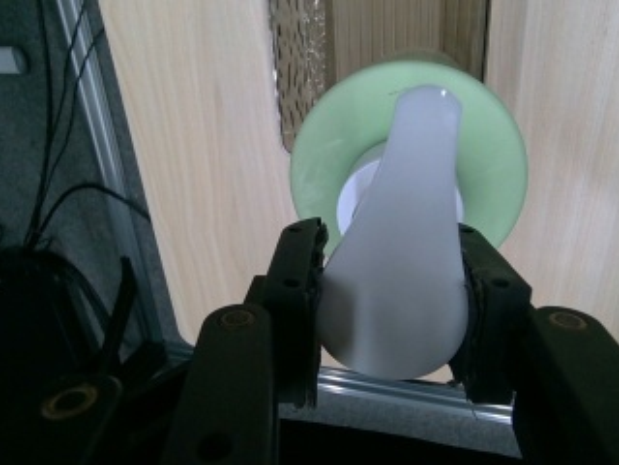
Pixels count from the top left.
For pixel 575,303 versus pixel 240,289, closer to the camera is pixel 575,303.
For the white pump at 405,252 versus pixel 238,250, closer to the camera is the white pump at 405,252.
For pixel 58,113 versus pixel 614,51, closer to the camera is pixel 614,51.
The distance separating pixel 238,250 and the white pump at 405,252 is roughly 17 inches.
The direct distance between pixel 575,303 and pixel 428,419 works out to 42 inches.
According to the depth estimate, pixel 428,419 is 52 inches from the camera.
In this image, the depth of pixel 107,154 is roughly 52 inches.
